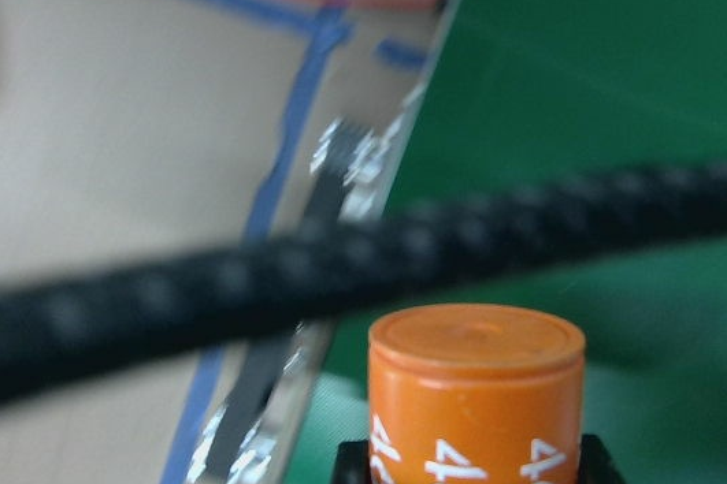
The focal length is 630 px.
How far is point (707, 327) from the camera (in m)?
0.189
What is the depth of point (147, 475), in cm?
27.7
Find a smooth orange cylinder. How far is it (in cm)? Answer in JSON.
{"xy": [473, 382], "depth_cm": 12.1}
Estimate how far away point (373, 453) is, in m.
0.135
